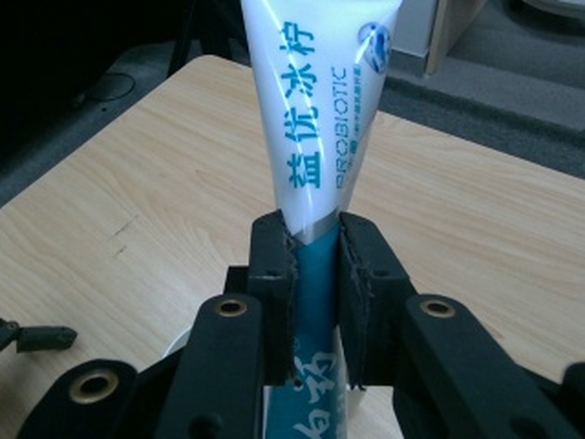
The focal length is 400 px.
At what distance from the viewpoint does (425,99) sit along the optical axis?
1.430 metres

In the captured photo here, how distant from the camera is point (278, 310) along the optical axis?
0.248ft

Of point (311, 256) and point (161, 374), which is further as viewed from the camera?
point (311, 256)

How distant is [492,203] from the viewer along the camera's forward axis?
0.377 meters

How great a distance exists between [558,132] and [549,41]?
1.680 feet

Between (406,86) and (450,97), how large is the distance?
0.160m

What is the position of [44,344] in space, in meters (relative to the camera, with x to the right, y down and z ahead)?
(-0.198, 0.100, 0.307)

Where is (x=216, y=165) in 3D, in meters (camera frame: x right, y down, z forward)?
(-0.084, -0.060, 0.437)

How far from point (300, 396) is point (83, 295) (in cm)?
32.8

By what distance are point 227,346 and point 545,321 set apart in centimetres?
32.6

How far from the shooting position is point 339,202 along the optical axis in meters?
0.092

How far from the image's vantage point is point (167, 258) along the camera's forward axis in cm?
37.0

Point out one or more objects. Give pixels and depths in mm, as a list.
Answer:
- tube (319, 117): 85 mm

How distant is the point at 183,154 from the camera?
1.483 feet

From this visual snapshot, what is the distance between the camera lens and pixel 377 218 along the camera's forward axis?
37.8cm

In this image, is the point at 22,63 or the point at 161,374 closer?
the point at 161,374

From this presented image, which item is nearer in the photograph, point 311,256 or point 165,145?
point 311,256

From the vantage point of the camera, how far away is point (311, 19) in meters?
0.081
